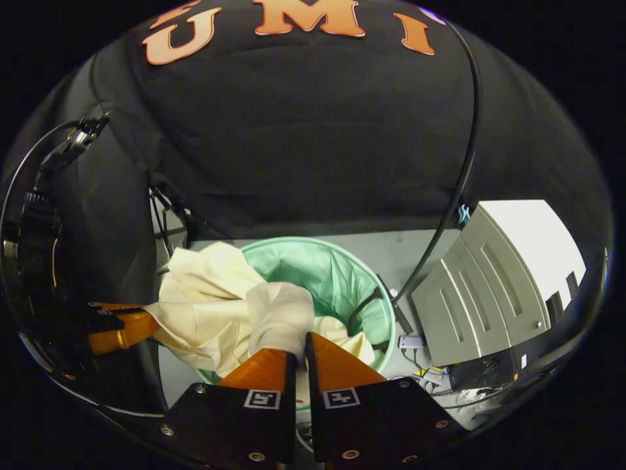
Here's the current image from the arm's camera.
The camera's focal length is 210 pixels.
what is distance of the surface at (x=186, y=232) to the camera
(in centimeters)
104.4 cm
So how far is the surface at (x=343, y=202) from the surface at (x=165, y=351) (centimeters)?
120.8 cm
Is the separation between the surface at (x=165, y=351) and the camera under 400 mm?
no
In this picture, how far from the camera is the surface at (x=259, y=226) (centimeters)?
113.7 cm
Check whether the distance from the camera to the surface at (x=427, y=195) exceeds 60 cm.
yes
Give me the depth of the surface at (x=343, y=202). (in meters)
1.064 m
